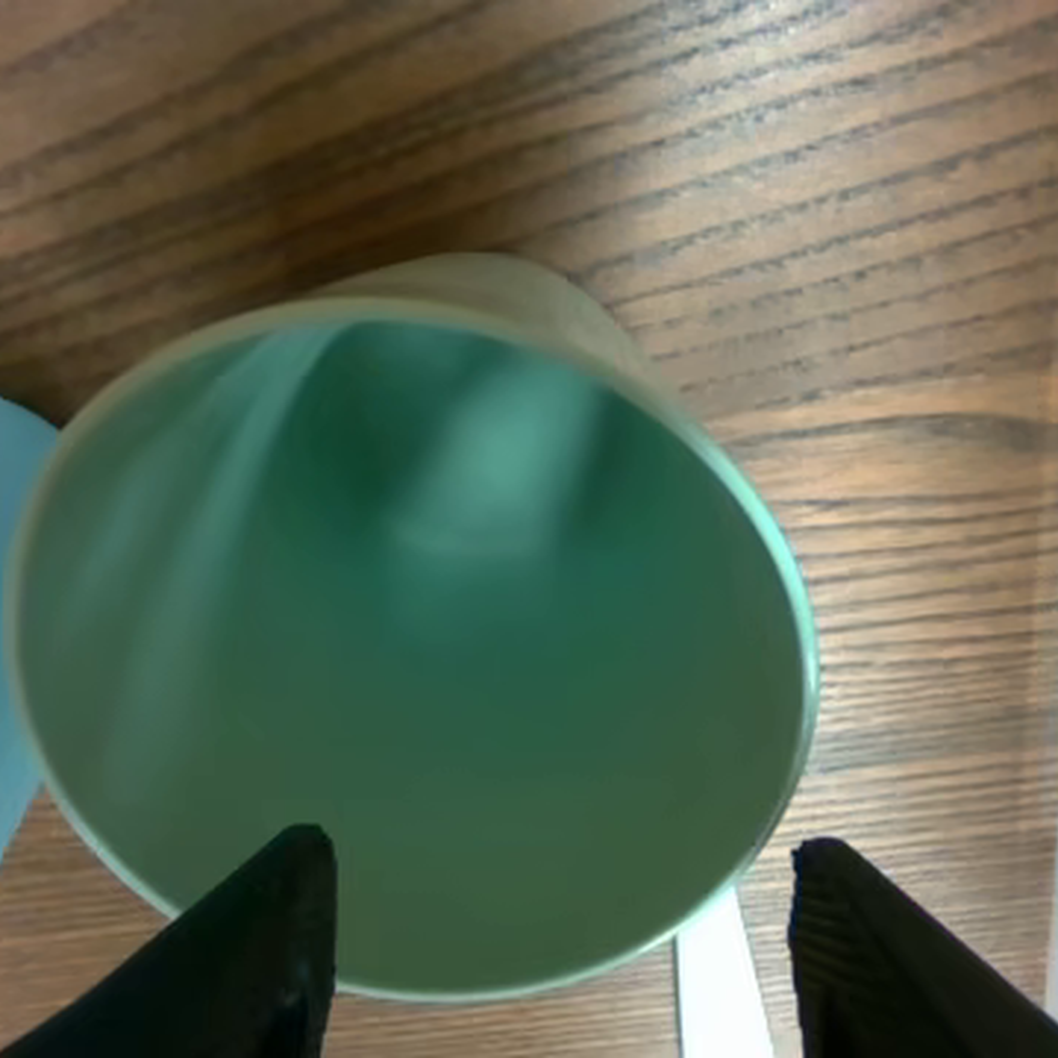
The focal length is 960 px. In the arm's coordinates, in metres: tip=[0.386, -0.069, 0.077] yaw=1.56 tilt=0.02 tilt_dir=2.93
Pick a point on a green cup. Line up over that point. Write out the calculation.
Green cup: pixel (407, 606)
Where the gripper would land: (564, 570)
Offset right in the image ≈ -0.026 m
Offset up in the image ≈ -0.005 m
Image right, in the arm's axes = (cos(yaw), sin(yaw)) = (cos(1.56), sin(1.56)) = (0.011, 1.000)
Image up, in the arm's axes = (-sin(yaw), cos(yaw)) = (-1.000, 0.011)
Move = offset right × image right + offset up × image up = -0.026 × (0.011, 1.000) + (-0.005) × (-1.000, 0.011) = (0.005, -0.026) m
Goal = tip + move = (0.386, -0.069) + (0.005, -0.026) = (0.391, -0.095) m
Distance to move = √(0.005² + (-0.026)²) = 0.026 m
Lined up already (within 0.02 m)? 0.026 ≥ 0.02, so no
